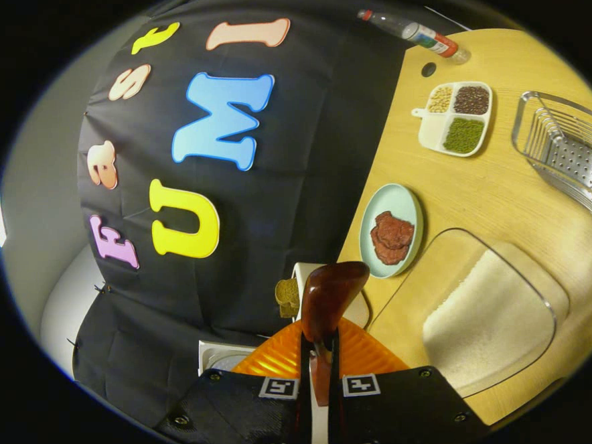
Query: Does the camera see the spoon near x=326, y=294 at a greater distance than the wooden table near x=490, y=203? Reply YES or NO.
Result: NO.
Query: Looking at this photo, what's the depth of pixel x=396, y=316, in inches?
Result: 14 inches.
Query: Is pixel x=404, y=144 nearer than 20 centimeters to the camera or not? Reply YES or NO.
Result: NO.
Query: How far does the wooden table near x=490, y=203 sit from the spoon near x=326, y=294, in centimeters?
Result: 27 centimeters.
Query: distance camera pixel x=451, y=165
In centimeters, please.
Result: 27 centimeters.
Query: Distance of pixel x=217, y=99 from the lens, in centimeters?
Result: 54 centimeters.
